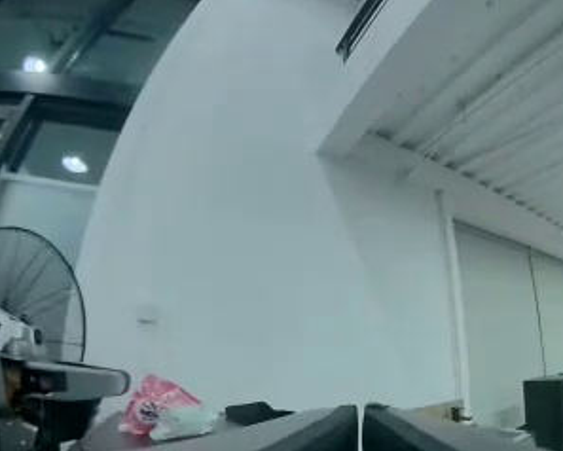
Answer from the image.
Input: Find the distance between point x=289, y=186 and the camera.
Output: 1.81 m or so.
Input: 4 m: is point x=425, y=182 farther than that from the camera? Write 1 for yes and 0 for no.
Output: 0
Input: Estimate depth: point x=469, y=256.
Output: The depth is 2.37 m.
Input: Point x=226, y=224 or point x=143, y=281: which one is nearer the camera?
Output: Closer: point x=143, y=281
